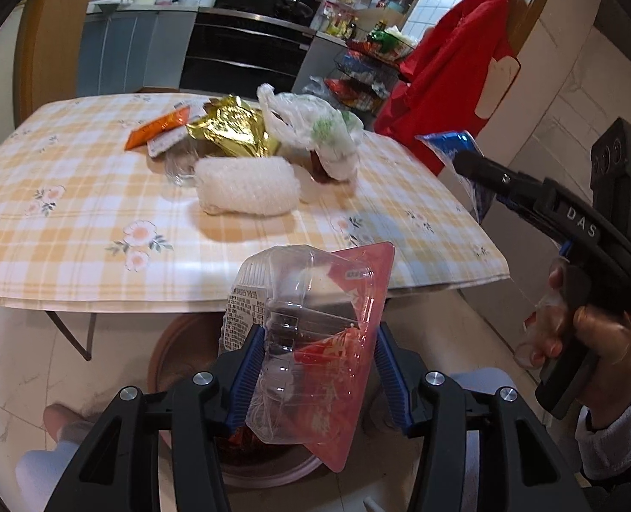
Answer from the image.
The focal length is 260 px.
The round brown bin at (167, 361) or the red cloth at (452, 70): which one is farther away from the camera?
The red cloth

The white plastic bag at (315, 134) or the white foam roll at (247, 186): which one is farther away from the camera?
The white plastic bag

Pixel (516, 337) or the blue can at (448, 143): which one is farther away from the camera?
Pixel (516, 337)

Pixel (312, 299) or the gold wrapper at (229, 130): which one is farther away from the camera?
The gold wrapper at (229, 130)

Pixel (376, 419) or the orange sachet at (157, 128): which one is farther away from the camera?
Pixel (376, 419)

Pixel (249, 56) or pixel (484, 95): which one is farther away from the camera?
Pixel (249, 56)

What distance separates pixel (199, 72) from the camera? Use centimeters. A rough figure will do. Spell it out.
One hundred fifty-two centimetres

